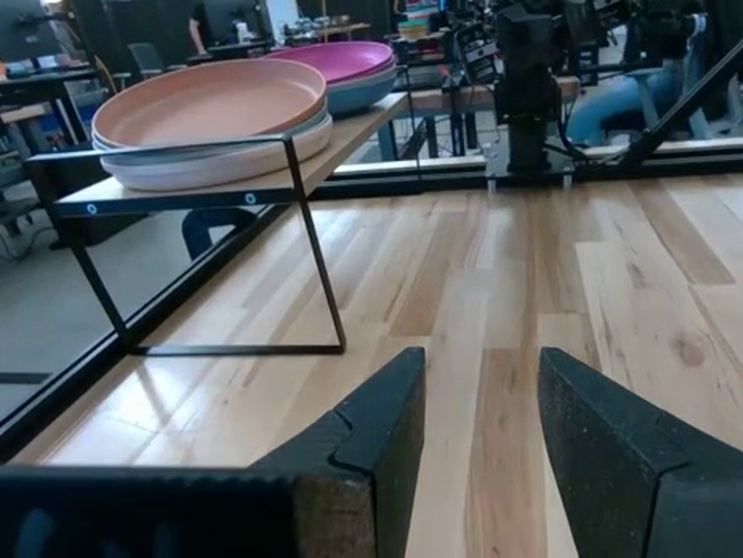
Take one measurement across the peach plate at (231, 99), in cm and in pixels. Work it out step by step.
Physical size ~ 18.4 cm
Opposite edges: (96, 115), (325, 88)
Apparent size = sqrt((325 - 96)**2 + (115 - 88)**2) = 231 px
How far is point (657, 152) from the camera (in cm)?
74.6
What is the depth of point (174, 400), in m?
0.386
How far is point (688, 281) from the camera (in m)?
0.455
